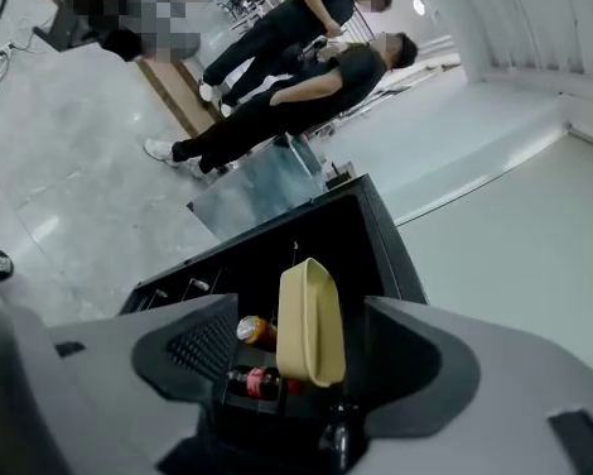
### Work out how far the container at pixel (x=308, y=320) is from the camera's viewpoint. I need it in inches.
8.8

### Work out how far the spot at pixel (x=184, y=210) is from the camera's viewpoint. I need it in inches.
44.5

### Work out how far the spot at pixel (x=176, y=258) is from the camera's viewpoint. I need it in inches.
39.1

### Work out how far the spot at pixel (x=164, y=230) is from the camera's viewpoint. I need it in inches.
38.4

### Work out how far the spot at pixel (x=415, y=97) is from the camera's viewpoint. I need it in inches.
64.9

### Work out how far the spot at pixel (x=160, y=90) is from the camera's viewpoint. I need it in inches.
41.0

